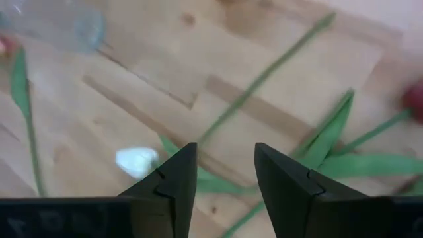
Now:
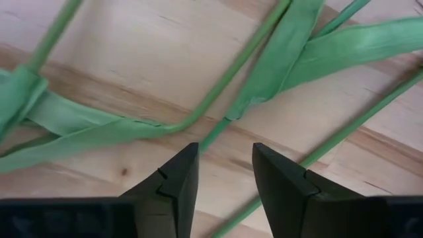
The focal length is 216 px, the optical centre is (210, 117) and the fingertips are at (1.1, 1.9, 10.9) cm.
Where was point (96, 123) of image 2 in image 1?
[208, 179]
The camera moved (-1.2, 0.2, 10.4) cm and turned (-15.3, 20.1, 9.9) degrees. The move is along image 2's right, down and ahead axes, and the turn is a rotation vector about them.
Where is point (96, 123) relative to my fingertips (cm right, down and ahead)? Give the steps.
Match in image 1: (208, 179)
Lens distortion: small
With the camera's turn undone = (208, 179) rotated by (15.3, -20.1, -9.9) degrees = (137, 127)
Parallax in x = 137 - 96 = 41 px
Pixels from centre = 137 - 210 = -73 px
Depth = (focal length * move right - pixels from centre * move ahead) / parallax = (216 * (-1.2) - (-73) * 10.4) / 41 = (-259.2 - (-759.2)) / 41 = 500 / 41 = 12.2 cm
Right of the camera = (x - centre x) * depth / focal length = (96 - 210) * 12.2 / 216 = -6.4 cm
Down from the camera = (y - centre y) * depth / focal length = (123 - 117) * 12.2 / 216 = 0.3 cm
Offset = (right, down, depth) - fingertips = (-6.4, 0.3, 12.2) - (1.1, 1.9, 10.9) = (-7.5, -1.6, 1.3) cm
Between the fingers? no
